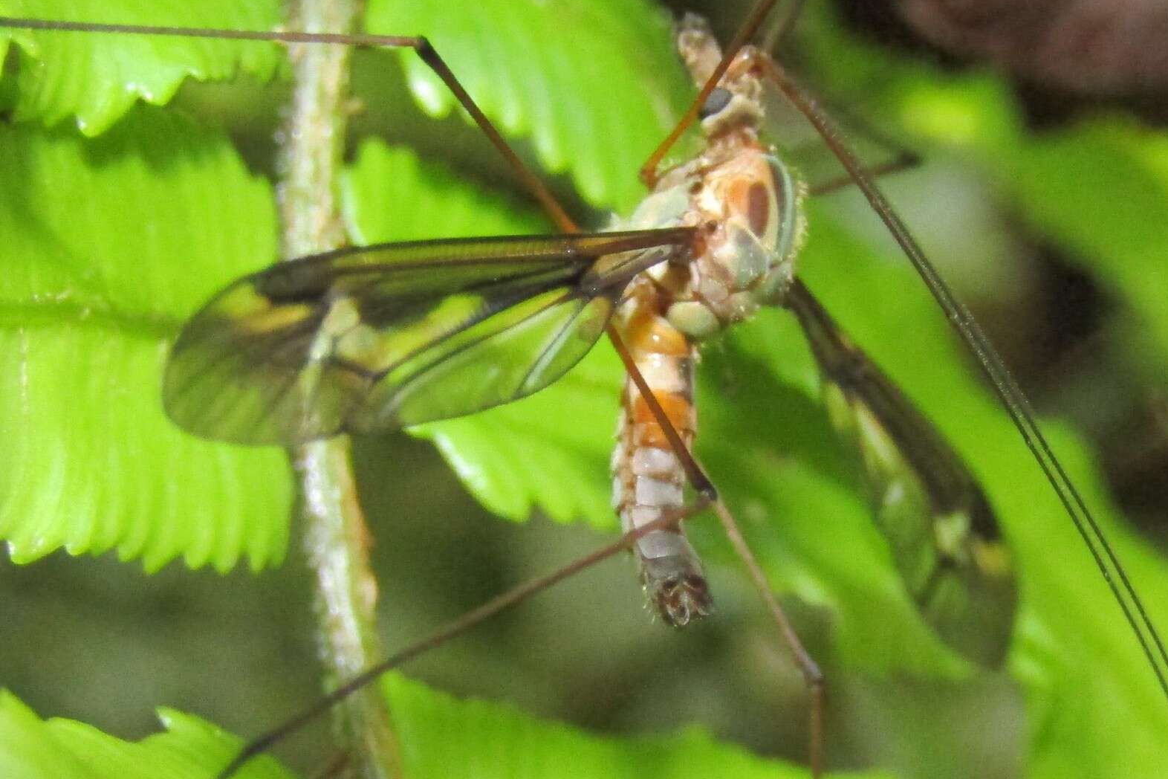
Is it the spot at pixel (1037,57) or the crane fly at pixel (554,316) that's farther from the camera?

spot at pixel (1037,57)

How far is the spot at pixel (424,316) from where the picture was taken in millimetres? Number only.

74

What distance separates the spot at pixel (587,40) from the camera in millimetres? Number only.

84

Please tell me the depth of the spot at pixel (653,432) as seen from the camera. Report lengths in millimetres. Number only.

82

What's the spatial distance between the crane fly at pixel (554,316) and the spot at pixel (587,40) in millimetres? Number only.

11

